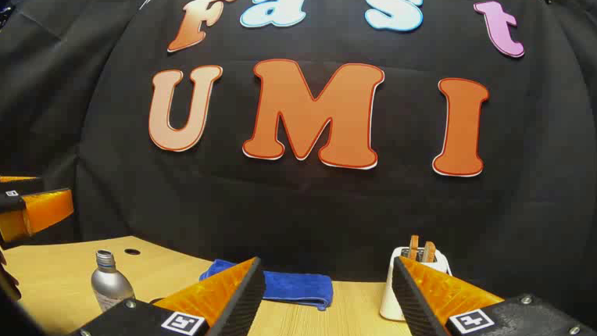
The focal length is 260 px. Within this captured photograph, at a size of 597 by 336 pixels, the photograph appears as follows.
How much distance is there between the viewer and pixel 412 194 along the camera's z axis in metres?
0.608

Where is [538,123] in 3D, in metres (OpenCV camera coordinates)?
(0.691, -0.135, 0.466)

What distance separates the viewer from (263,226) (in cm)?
69.9

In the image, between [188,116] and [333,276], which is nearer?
[333,276]

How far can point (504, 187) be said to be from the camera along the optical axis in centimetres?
52.1

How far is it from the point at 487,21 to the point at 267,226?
1.036m

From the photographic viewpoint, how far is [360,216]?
642mm

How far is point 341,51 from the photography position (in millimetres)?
650

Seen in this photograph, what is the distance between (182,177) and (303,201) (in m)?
0.397

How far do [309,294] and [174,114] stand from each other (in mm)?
739

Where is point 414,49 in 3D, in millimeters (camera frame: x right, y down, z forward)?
(330, -388, 593)

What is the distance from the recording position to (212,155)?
2.370 feet

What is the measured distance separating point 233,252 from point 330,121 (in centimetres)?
52.7

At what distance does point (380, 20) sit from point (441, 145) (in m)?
0.476

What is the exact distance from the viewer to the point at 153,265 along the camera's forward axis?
0.609m

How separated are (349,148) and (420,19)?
529mm

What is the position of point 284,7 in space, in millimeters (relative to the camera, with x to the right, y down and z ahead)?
(-65, -621, 697)

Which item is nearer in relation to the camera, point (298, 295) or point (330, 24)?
point (298, 295)

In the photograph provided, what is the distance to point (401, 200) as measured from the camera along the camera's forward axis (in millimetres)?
615

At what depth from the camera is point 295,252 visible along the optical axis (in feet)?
2.244

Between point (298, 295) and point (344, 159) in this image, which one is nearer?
point (298, 295)
